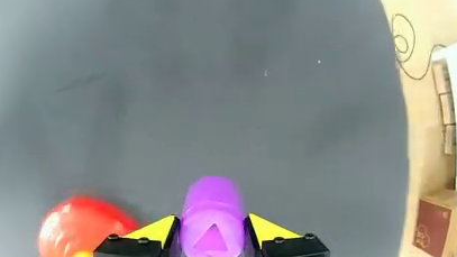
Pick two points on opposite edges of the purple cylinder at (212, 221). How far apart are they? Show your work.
True size ≈ 3.3 cm
Endpoints: (181, 221), (243, 221)
Size in the image = 243 − 181 = 62 px
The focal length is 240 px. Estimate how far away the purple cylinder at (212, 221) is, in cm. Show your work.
Depth = focal length × true size / size in the image = 240 × 3.3 / 62 = 12.8 cm
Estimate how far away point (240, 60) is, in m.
0.226
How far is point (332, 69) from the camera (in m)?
0.223
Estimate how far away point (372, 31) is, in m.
0.219
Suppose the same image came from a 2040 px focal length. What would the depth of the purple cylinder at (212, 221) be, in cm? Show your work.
Depth = focal length × true size / size in the image = 2040 × 3.3 / 62 = 108.6 cm
